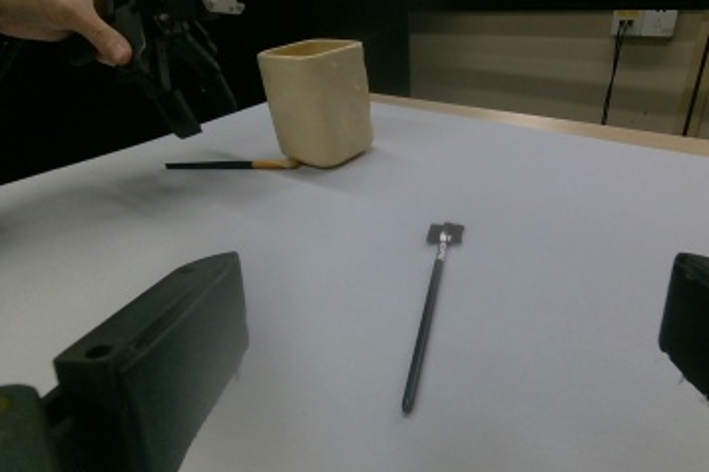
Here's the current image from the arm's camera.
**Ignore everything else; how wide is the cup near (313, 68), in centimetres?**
Around 9.4 cm, I'd say.

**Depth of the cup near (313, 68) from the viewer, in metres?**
Estimated at 0.384 m.

